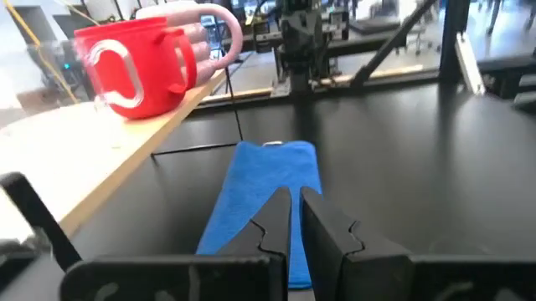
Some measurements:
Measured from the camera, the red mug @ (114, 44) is 18 centimeters away.
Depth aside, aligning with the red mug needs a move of 11 centimeters to the left and 6 centimeters up.
